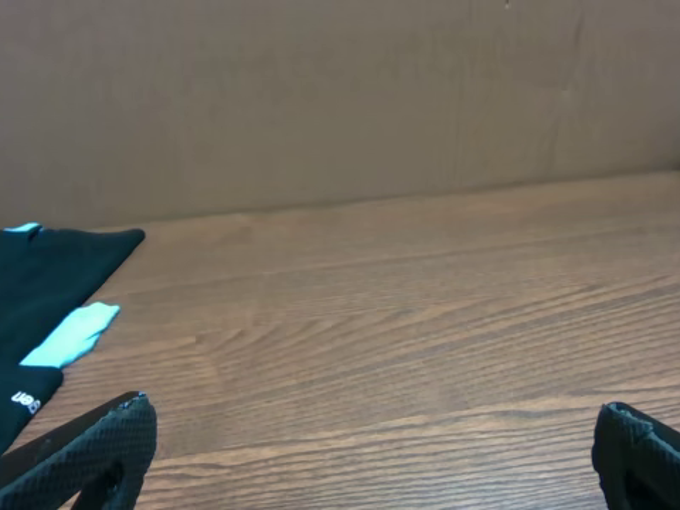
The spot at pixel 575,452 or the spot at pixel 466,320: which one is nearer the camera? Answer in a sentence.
Of the two, the spot at pixel 575,452 and the spot at pixel 466,320, the one nearest the camera is the spot at pixel 575,452.
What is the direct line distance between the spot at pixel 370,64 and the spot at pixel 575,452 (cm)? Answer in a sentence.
The actual distance between the spot at pixel 370,64 and the spot at pixel 575,452 is close to 44.9 cm.
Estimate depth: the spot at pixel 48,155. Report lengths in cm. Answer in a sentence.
Measured from the camera, the spot at pixel 48,155 is 57.1 cm away.
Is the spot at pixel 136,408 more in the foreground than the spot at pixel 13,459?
No.
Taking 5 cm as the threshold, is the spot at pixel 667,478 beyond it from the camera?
Yes.
